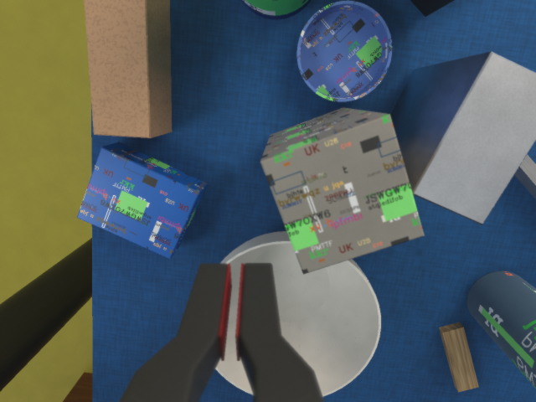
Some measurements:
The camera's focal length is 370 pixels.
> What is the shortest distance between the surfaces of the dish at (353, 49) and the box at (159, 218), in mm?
114 millimetres
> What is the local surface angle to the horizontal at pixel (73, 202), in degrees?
0°
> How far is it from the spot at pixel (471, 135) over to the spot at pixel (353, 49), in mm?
129 millimetres
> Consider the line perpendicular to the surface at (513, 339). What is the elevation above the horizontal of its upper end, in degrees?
0°
